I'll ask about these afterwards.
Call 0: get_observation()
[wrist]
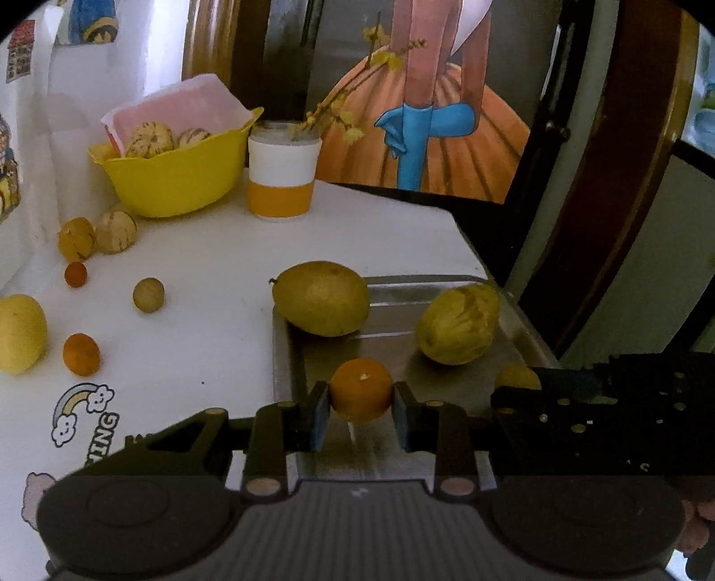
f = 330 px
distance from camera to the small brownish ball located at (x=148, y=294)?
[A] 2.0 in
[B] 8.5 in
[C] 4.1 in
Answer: B
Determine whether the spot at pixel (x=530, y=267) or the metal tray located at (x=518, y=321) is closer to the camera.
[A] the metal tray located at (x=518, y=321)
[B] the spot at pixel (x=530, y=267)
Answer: A
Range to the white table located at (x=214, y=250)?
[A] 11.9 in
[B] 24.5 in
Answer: A
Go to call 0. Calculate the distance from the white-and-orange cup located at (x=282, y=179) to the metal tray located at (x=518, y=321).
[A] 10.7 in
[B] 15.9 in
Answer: A
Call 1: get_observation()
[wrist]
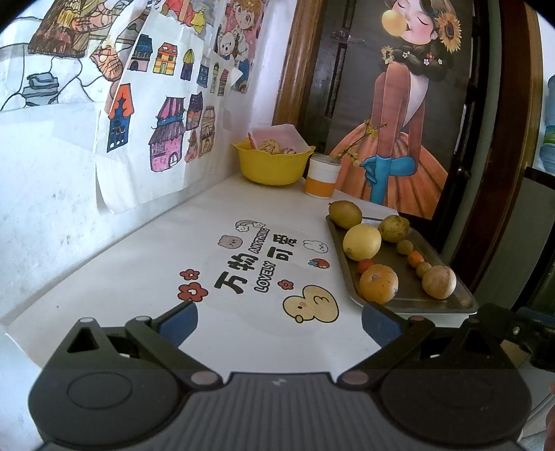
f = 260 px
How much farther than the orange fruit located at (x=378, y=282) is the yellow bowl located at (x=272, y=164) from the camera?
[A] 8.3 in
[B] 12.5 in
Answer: B
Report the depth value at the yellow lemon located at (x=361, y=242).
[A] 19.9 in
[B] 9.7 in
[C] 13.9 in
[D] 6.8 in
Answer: C
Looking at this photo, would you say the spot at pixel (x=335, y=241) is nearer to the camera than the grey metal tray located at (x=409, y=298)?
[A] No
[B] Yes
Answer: A
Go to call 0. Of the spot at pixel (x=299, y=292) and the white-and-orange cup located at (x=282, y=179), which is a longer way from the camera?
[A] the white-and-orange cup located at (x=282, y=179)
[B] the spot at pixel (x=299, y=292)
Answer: A
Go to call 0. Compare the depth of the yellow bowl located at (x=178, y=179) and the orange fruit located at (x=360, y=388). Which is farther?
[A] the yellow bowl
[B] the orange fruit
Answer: A
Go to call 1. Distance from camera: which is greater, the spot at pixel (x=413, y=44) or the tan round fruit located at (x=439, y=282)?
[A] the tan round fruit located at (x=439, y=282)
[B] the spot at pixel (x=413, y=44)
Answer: B
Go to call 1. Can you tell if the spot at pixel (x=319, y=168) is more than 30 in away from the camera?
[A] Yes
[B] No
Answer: B
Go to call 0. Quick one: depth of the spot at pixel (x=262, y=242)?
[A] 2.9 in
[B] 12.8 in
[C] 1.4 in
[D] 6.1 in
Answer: B
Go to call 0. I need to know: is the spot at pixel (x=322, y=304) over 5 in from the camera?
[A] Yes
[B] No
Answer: A
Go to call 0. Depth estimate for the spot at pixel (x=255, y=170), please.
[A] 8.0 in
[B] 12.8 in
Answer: B
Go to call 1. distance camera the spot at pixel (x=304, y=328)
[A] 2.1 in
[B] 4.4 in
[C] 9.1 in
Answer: C
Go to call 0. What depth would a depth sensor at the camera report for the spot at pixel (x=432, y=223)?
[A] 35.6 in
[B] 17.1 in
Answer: B
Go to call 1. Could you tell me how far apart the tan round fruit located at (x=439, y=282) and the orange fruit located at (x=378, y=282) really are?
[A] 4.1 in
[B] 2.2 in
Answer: A
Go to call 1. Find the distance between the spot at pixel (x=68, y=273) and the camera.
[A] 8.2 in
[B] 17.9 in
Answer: A
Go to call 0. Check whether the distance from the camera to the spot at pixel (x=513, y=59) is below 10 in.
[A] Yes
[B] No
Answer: B
